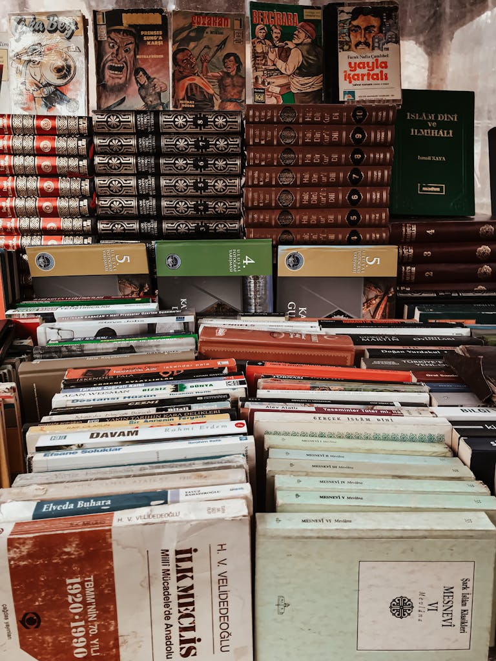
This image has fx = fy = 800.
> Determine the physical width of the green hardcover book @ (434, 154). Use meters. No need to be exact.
0.14 m
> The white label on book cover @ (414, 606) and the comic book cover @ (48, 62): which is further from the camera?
the comic book cover
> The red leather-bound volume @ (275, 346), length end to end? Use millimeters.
204 mm
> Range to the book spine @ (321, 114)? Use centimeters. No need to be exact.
130 cm
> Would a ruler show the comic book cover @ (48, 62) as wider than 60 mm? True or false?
true
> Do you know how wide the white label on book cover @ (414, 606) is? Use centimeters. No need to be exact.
9 cm
